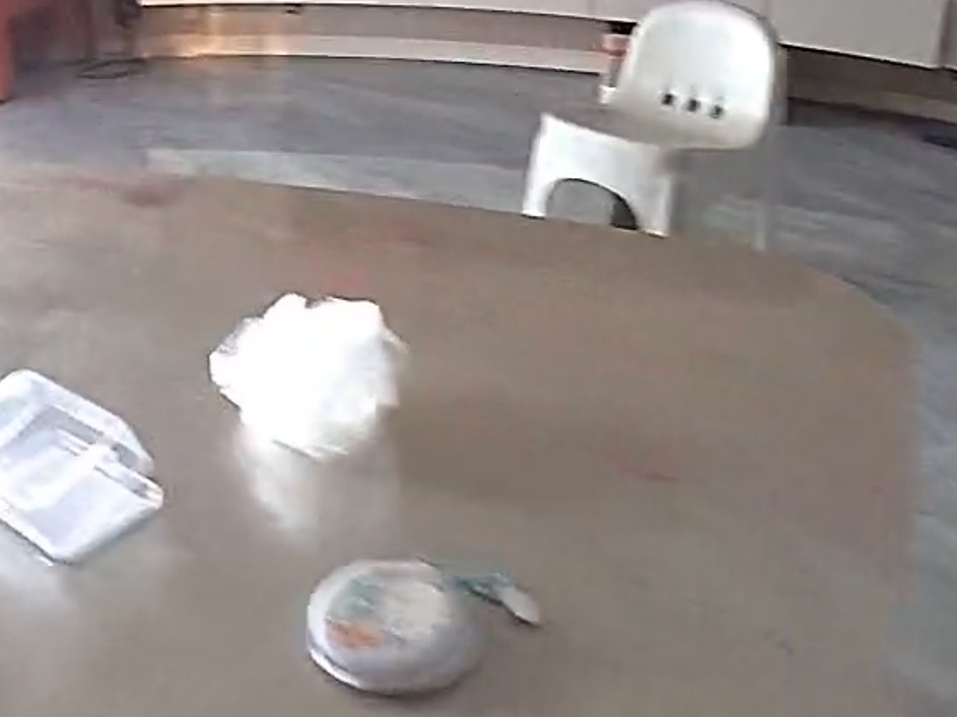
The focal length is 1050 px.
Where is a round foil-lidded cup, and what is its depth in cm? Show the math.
Pixel: (400, 626)
Endpoints: (311, 596), (477, 661)
Size in pixels = √((477 - 311)² + (661 - 596)²) = 178 px
Real size ≈ 6.0 cm
Distance from the camera = focal length · real size / size in pixels = 1050 · 6.0 / 178 = 35.4 cm
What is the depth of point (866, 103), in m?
2.644
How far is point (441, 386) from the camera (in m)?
0.493
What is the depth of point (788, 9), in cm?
242.5
